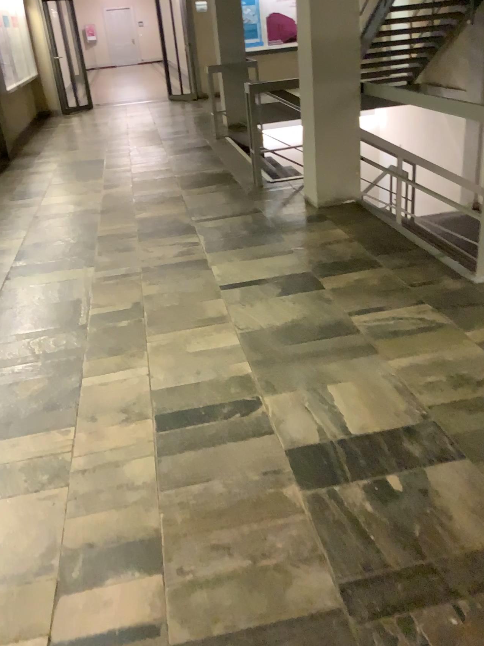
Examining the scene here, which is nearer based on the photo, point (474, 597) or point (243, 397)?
point (474, 597)

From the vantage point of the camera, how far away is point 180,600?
5.35 feet

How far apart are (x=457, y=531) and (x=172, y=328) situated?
1.78 m

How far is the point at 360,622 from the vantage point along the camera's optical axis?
152cm

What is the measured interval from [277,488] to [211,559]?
13.6 inches

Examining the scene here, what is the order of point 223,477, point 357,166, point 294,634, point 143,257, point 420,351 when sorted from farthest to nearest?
point 357,166
point 143,257
point 420,351
point 223,477
point 294,634

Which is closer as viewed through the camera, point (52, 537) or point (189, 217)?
point (52, 537)

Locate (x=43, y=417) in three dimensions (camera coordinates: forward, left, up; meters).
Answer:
(2.51, 0.82, -0.39)

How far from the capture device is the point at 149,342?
300 cm

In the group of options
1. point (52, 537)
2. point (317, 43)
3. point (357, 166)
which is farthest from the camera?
point (357, 166)

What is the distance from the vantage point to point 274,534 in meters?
1.81

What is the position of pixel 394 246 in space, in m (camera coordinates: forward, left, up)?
(3.91, -0.99, 0.50)

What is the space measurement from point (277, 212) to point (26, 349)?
240 centimetres

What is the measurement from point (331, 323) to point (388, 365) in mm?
486

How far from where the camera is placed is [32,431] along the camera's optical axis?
2428 mm

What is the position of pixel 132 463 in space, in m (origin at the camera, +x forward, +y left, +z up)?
(2.19, 0.40, -0.51)

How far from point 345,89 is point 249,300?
2.16 meters

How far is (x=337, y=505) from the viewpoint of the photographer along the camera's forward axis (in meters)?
1.89

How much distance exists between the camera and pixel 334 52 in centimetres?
446

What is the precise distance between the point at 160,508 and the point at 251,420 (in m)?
0.54

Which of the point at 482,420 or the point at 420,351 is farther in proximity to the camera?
the point at 420,351

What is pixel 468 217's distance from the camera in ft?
11.1

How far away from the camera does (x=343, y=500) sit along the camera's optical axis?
6.27 ft
